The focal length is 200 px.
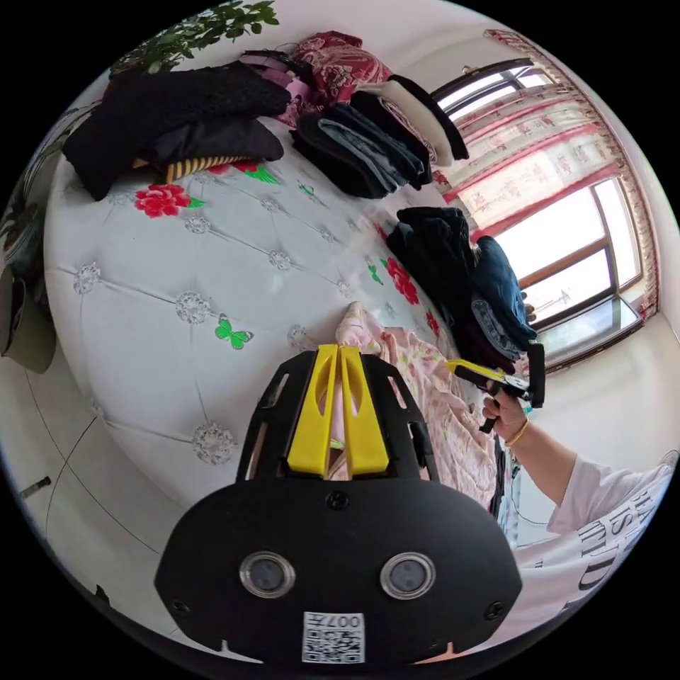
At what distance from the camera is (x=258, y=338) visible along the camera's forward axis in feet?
0.597

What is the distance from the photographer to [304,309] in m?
0.236

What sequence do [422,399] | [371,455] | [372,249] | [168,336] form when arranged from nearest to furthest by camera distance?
[371,455], [168,336], [422,399], [372,249]

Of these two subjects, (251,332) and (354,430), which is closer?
(354,430)

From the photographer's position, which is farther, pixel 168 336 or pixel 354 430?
pixel 168 336

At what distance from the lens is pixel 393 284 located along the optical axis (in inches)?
17.38

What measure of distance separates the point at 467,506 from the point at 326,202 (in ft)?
1.653

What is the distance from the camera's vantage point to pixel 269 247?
0.230 metres

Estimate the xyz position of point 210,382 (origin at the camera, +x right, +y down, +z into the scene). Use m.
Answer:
(-0.106, 0.028, 0.138)

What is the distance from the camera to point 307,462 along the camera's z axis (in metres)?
0.061

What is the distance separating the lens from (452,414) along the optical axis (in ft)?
1.242

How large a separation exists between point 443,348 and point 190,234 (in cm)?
60.0

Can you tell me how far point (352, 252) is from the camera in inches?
14.37

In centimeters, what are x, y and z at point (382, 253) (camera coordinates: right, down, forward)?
(10.0, -23.7, 46.8)

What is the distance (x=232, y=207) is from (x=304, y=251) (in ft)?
0.406

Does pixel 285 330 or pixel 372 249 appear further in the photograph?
pixel 372 249

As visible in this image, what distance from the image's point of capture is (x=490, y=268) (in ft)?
1.507

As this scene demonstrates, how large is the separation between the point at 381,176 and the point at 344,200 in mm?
122

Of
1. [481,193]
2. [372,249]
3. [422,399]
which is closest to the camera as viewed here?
[422,399]

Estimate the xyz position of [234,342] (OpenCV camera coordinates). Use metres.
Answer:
(-0.097, -0.004, 0.164)

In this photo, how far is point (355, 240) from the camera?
1.293 feet

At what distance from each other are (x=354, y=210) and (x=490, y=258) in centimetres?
42.4

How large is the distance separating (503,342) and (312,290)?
2.129 feet
